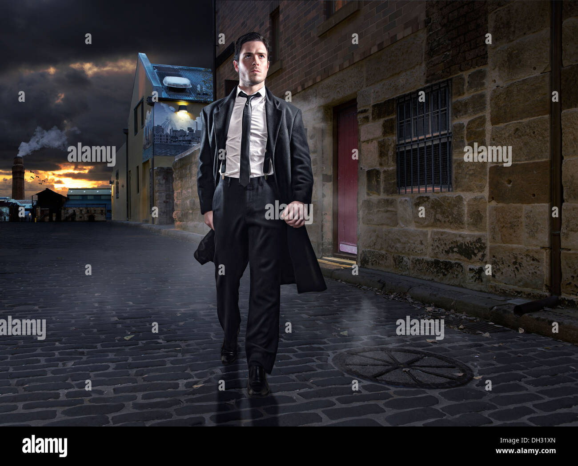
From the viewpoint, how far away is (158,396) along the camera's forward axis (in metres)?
2.83

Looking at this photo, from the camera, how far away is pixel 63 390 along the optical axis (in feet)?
9.59

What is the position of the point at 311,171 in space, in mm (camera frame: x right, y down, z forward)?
(134, -374, 3082)

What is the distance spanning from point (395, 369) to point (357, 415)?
85 cm

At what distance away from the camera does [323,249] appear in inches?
370

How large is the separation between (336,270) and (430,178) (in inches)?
78.9

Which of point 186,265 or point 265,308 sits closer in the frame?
point 265,308

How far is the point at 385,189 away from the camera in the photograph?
7.48 m

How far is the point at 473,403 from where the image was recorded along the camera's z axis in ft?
9.03

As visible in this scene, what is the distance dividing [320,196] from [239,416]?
698 centimetres

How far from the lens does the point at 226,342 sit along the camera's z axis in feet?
11.1

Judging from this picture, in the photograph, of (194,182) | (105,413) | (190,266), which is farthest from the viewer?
(194,182)

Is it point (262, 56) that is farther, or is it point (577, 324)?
point (577, 324)

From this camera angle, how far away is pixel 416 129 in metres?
6.89

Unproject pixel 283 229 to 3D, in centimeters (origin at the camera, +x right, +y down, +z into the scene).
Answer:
(-3, -2, 302)

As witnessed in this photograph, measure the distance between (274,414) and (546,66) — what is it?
14.0 ft

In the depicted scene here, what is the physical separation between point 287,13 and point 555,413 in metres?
9.62

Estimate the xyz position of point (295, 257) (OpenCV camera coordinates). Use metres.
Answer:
(0.04, 0.15, 2.98)

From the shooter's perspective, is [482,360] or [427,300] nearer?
[482,360]

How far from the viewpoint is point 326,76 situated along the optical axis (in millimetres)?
8969

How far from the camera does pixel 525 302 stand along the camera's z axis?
4.84 metres

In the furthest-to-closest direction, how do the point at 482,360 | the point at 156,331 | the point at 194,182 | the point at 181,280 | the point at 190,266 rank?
the point at 194,182, the point at 190,266, the point at 181,280, the point at 156,331, the point at 482,360

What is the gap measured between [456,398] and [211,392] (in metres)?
1.39
